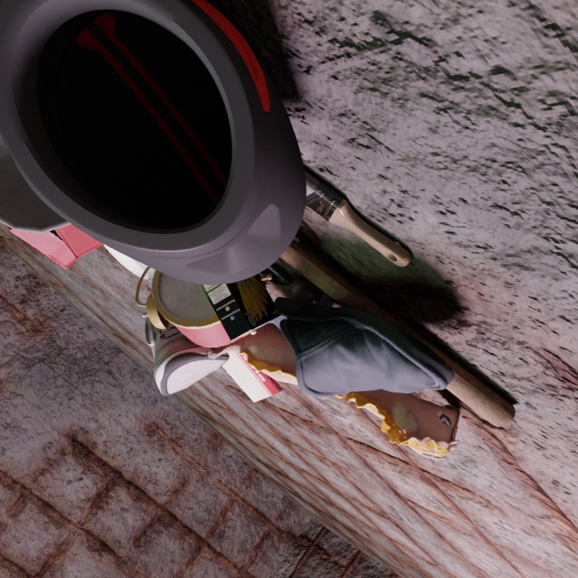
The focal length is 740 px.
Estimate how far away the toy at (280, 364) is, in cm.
83.6
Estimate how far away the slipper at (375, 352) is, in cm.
71.9
